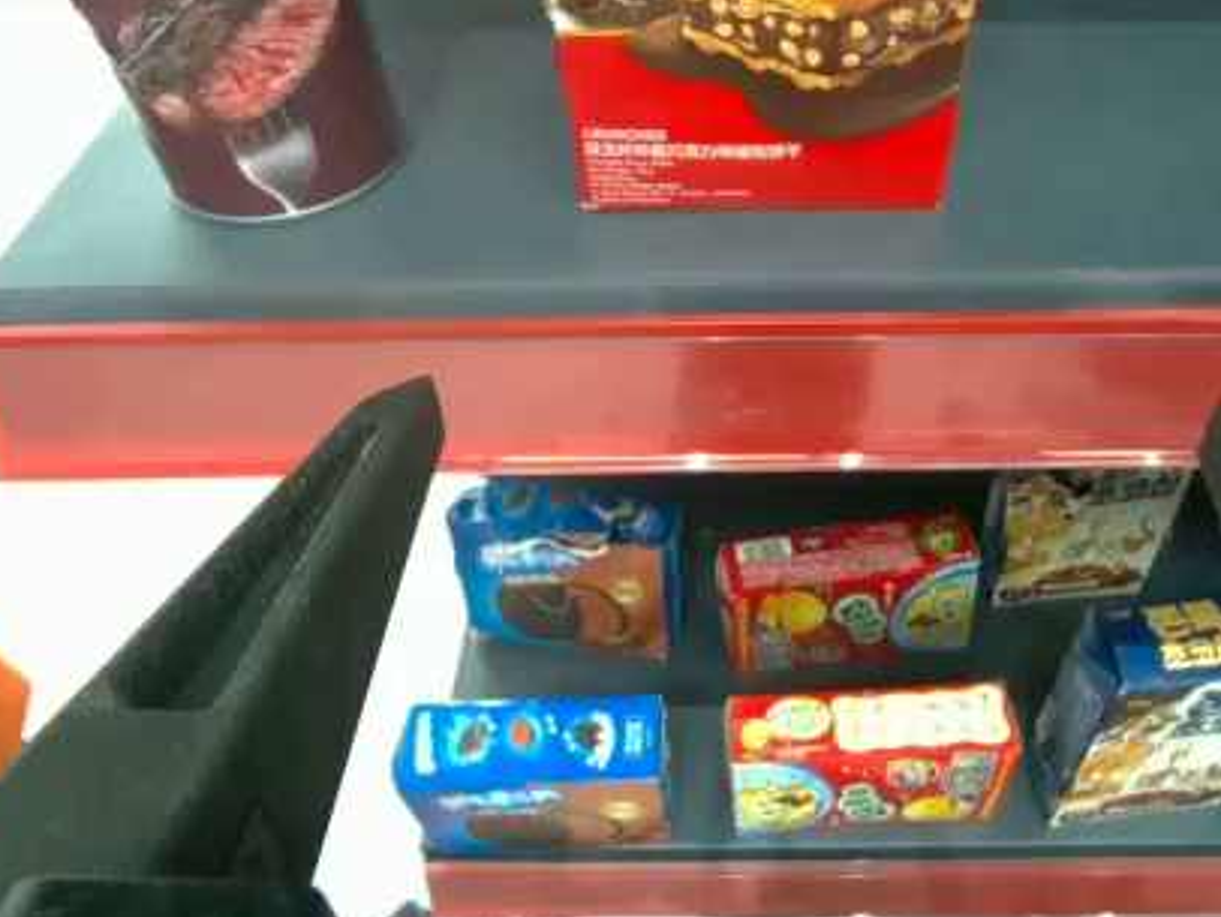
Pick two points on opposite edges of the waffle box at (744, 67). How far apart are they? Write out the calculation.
Real size ~ 9.6 cm
Opposite edges: (560, 67), (963, 67)
Size in pixels = 963 - 560 = 403 px
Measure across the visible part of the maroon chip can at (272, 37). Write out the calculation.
Real size ~ 5.9 cm
Opposite edges: (122, 82), (361, 11)
Size in pixels = sqrt((361 - 122)**2 + (82 - 11)**2) = 249 px
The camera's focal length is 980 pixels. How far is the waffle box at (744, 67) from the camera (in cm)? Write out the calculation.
Distance = focal length * real size / size in pixels = 980 * 9.6 / 403 = 23.3 cm
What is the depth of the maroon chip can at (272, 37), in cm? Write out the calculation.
Distance = focal length * real size / size in pixels = 980 * 5.9 / 249 = 23.2 cm
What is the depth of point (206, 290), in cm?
24.1
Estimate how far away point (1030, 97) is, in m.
0.290
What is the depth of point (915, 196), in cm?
25.6
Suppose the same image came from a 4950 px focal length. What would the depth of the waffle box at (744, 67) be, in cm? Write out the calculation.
Distance = focal length * real size / size in pixels = 4950 * 9.6 / 403 = 117.9 cm
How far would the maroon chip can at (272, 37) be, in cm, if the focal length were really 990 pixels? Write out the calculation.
Distance = focal length * real size / size in pixels = 990 * 5.9 / 249 = 23.5 cm
